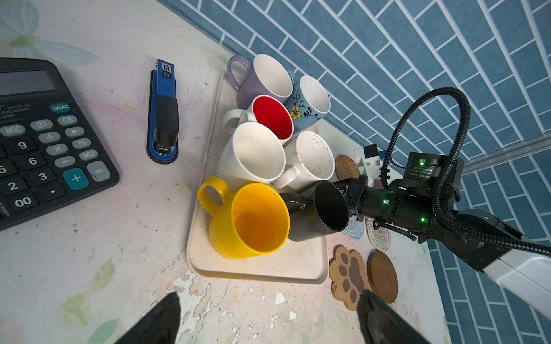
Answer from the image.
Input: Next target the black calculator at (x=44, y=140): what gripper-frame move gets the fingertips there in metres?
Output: 0.241 metres left; 0.038 metres up; 0.152 metres forward
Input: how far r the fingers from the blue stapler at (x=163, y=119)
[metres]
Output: about 0.248 metres
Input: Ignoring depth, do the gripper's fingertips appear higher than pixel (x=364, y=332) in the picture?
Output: yes
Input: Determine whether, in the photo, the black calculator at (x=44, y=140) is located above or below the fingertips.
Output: above
